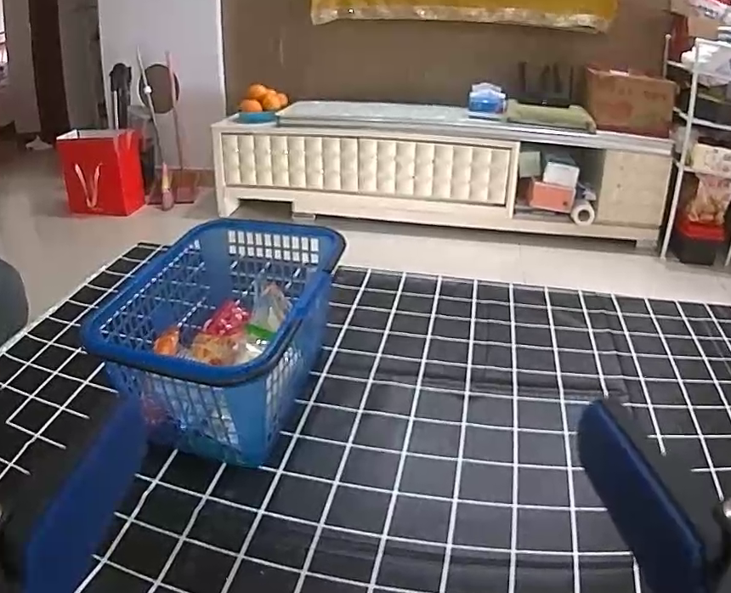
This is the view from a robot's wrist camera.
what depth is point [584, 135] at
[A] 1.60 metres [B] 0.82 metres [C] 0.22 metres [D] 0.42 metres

[A]

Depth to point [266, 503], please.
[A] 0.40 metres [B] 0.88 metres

[A]

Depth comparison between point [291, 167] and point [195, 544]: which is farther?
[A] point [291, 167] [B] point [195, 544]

[A]

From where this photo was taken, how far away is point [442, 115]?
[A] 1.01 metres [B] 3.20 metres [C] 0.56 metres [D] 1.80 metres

[D]

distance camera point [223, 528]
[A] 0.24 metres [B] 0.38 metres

[B]

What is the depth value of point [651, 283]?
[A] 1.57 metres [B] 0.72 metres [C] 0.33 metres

[A]

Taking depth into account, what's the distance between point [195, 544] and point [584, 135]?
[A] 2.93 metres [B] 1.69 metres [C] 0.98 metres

[B]

